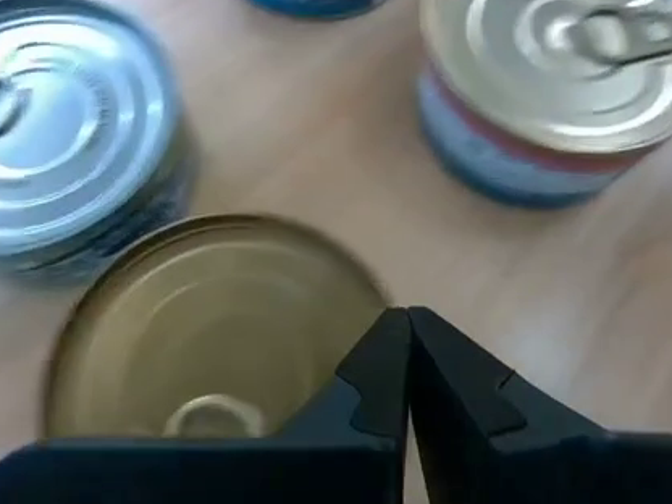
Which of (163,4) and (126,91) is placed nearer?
(126,91)

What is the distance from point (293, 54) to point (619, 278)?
0.574 feet

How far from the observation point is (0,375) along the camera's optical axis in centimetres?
19.8

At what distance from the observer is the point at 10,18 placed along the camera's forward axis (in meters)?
0.163

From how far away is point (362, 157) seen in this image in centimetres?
22.7

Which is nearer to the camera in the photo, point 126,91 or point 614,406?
point 126,91

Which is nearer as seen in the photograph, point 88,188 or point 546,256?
point 88,188

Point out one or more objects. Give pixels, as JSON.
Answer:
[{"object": "gold-topped tin", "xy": [207, 327]}, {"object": "silver-topped tin", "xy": [13, 125]}]

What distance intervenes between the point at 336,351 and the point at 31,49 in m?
0.129

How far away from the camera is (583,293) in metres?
0.208

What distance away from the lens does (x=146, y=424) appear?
155 mm

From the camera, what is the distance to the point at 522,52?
14.5 cm

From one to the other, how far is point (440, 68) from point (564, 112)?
0.036m

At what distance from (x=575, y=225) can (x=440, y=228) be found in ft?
0.194

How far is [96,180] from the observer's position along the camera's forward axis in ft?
0.469

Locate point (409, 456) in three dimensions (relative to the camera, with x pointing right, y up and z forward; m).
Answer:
(0.027, -0.073, 0.187)

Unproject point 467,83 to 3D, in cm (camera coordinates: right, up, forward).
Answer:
(3.6, 4.6, 14.1)

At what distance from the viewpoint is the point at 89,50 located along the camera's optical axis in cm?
15.6
